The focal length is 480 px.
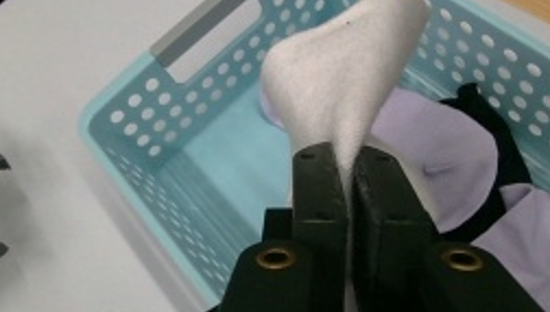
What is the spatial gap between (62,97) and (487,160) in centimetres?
35.0

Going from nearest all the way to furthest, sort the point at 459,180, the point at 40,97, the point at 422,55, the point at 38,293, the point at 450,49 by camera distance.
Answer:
the point at 459,180 < the point at 450,49 < the point at 422,55 < the point at 38,293 < the point at 40,97

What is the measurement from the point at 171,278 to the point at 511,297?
0.293 meters

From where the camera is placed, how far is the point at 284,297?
6.4 centimetres

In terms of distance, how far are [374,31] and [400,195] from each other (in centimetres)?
6.7

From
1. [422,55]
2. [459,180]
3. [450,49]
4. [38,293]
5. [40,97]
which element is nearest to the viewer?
[459,180]

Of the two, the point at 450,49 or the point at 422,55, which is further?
the point at 422,55

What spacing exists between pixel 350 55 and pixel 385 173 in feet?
0.171

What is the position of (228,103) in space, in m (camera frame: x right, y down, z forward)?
(-0.035, -0.040, 0.366)

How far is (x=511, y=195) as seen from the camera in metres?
0.266

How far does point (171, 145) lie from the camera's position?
1.166 feet

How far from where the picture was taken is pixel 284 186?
33.2 cm

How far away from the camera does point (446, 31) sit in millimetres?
285

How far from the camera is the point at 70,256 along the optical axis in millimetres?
357

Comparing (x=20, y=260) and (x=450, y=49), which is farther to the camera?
(x=20, y=260)

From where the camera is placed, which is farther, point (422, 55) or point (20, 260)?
point (20, 260)

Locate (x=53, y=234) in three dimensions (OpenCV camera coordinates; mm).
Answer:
(-168, 60, 369)

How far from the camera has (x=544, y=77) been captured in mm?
244

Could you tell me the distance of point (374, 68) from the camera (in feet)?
0.437

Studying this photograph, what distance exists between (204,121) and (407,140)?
15.2cm

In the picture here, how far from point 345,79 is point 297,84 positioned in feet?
0.054

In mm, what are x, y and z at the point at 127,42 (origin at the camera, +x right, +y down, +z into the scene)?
(-130, -101, 432)

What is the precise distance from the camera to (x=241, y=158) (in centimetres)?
35.0
